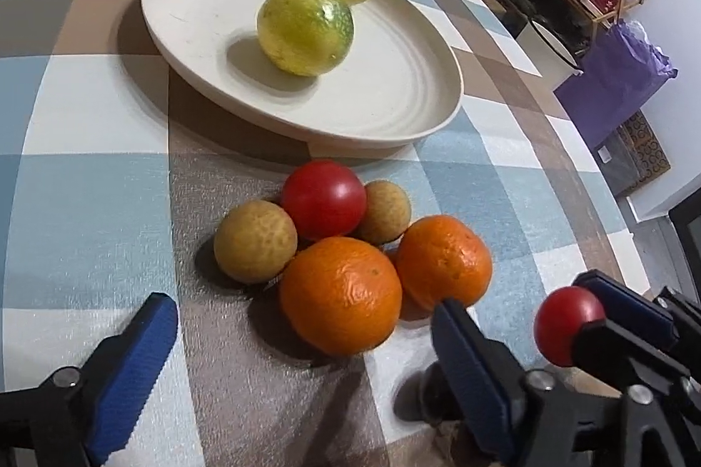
If the photo were cut vertically halfway between the tomato at (565,311) and the small yellow fruit at (256,237), would the tomato at (565,311) be on the left or right piece?
=> Right
To push the small yellow fruit at (256,237) toward the tomato at (565,311), should I put my hand on the right or left side of the small yellow fruit at (256,237), as seen from the camera?
=> Left
Once the picture is rotated 180 degrees, which would have the smaller top-origin y pixel value, the small yellow fruit at (256,237) or the tomato at (565,311)?
=> The tomato
